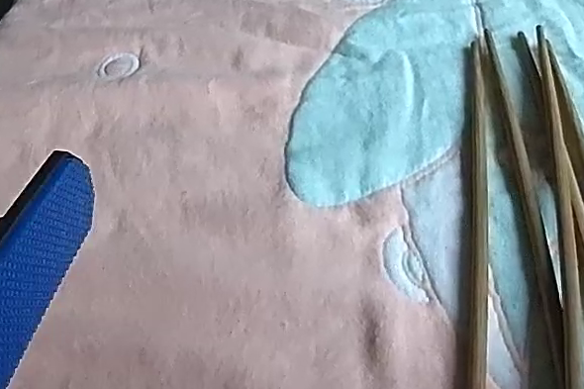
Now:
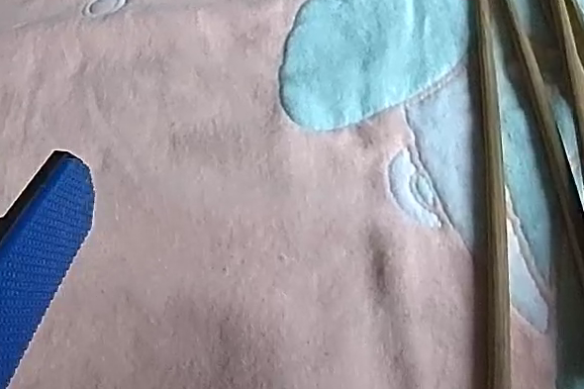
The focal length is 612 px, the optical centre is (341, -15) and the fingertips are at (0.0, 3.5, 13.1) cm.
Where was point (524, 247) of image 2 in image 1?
[502, 323]
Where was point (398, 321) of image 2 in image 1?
[386, 385]
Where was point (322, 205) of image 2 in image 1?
[321, 278]
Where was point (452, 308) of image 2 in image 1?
[435, 375]
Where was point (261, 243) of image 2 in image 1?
[265, 311]
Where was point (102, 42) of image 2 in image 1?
[117, 106]
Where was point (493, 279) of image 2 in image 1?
[473, 350]
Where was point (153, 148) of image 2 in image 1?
[166, 216]
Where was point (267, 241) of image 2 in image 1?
[271, 309]
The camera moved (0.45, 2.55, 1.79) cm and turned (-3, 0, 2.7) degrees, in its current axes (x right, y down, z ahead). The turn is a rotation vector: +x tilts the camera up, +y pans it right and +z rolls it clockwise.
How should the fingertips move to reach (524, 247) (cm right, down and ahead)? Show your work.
Same point in image 1: (502, 323)
Lens distortion: too large to triangulate
Depth ~ 19.7 cm
Right of the camera ~ 6.5 cm
Down from the camera ~ 9.4 cm
From the fingertips = (right, down, depth) - fingertips = (6.5, 9.4, 19.7) - (0.0, 3.5, 13.1) = (6.5, 5.9, 6.6) cm
Between the fingers? no
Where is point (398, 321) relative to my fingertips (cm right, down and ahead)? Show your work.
Same point in image 1: (386, 385)
Lens distortion: too large to triangulate
Depth ~ 17.8 cm
Right of the camera ~ 1.9 cm
Down from the camera ~ 11.0 cm
From the fingertips = (right, down, depth) - fingertips = (1.9, 11.0, 17.8) - (0.0, 3.5, 13.1) = (1.9, 7.5, 4.7) cm
Between the fingers? no
